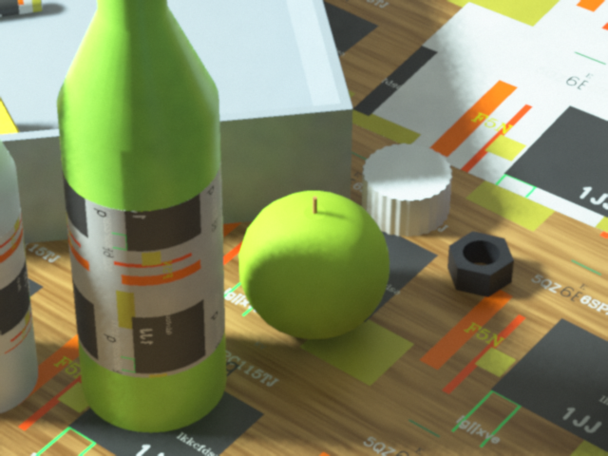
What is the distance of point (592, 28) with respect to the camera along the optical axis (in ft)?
4.399

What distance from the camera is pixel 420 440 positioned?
3.514 ft

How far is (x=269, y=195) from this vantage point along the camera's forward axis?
1187 mm

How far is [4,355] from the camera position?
106.0 cm

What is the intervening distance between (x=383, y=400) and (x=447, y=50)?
309mm

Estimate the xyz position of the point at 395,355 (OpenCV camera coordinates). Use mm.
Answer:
(49, 68, 1117)

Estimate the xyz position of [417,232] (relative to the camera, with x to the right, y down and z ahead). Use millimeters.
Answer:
(64, 2, 1188)

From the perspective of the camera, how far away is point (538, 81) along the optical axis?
4.260 feet

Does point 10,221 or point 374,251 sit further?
point 374,251

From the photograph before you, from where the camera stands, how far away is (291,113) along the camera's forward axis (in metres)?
1.152

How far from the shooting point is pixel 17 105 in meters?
1.272

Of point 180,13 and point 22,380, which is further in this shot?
point 180,13

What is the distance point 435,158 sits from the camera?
1.199 meters

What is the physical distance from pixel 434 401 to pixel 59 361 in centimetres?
20.0

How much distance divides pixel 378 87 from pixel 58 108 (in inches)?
14.14

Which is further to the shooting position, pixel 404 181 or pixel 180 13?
pixel 180 13

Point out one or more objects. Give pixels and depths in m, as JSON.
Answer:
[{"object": "cap", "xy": [407, 189], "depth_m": 1.178}]

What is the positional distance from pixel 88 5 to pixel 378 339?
0.353 m
